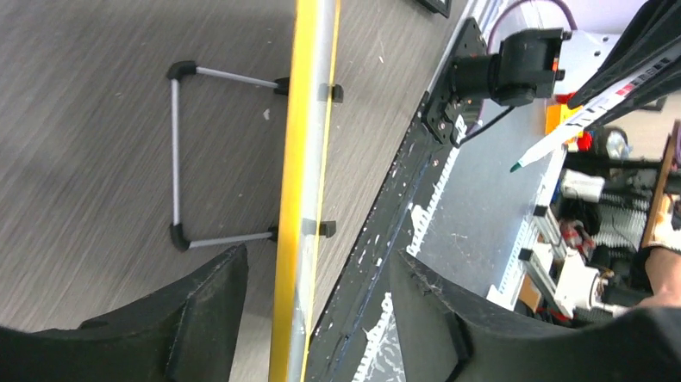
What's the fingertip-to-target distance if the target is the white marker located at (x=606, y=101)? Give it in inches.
Roughly 7.5 inches.
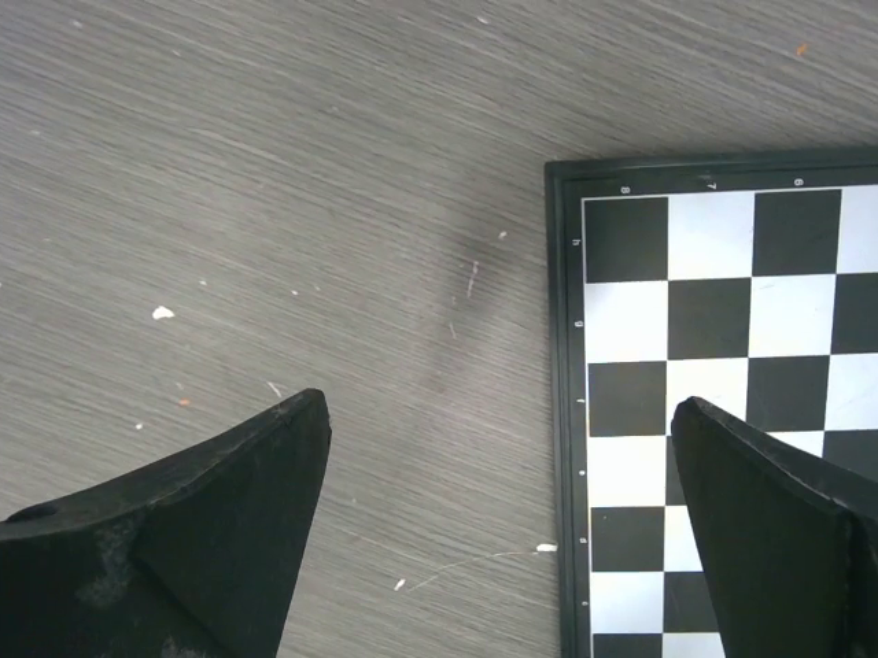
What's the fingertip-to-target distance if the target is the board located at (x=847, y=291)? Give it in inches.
Roughly 7.2 inches.
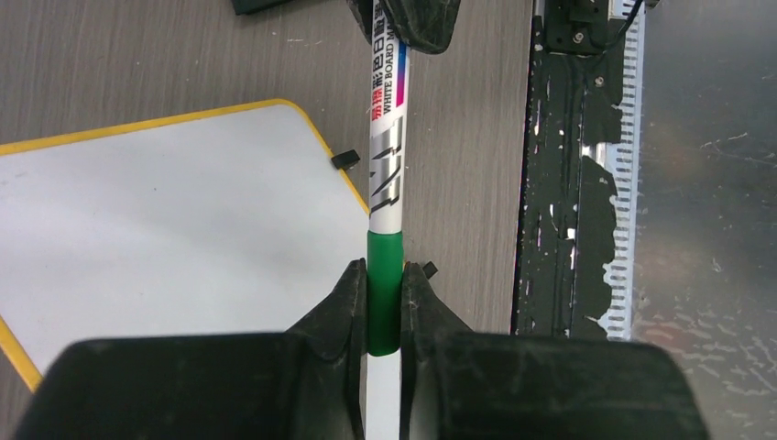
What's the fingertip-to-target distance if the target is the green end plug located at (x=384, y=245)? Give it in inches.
Roughly 1.4 inches.
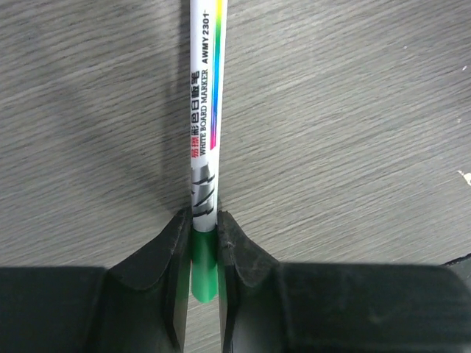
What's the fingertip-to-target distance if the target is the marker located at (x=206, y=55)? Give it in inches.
Roughly 3.0 inches.
